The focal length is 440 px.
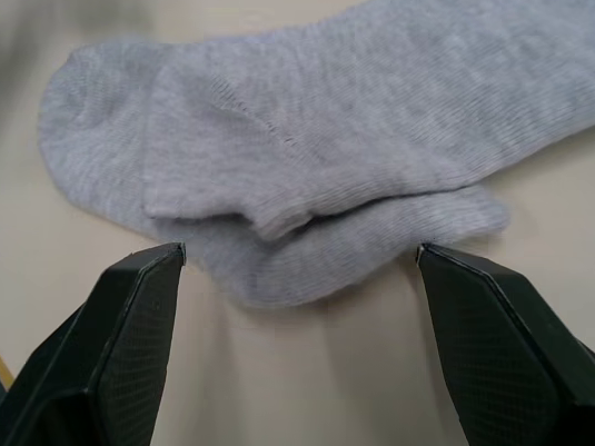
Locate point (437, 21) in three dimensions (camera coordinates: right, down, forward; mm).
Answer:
(39, -56, 124)

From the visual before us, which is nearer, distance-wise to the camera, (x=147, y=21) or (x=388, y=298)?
(x=388, y=298)

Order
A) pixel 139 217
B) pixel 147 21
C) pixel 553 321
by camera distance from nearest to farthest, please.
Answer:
pixel 553 321 < pixel 139 217 < pixel 147 21

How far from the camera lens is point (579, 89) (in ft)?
0.331

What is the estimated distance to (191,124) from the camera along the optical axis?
14.3 cm

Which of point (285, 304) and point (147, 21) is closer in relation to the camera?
point (285, 304)

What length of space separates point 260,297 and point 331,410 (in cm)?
3.3

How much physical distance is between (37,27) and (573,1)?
0.281 m

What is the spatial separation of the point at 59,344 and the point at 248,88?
0.099m

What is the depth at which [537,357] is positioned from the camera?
6.0 centimetres

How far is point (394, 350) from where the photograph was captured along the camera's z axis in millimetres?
100

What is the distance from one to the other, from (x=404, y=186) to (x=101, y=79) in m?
0.143

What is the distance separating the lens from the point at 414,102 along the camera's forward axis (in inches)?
4.58

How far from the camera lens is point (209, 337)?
120mm

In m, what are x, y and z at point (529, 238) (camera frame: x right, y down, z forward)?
(0.051, 0.003, 0.097)

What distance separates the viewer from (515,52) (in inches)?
4.38

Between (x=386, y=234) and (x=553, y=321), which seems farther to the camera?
(x=386, y=234)

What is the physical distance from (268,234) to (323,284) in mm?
18

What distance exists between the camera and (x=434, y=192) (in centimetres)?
10.4

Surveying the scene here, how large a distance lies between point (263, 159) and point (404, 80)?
0.044 meters

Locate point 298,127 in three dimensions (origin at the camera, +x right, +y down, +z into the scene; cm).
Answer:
(0.0, -2.7, 12.5)

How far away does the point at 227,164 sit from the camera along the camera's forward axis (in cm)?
13.0

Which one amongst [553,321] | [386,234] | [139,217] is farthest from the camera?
[139,217]
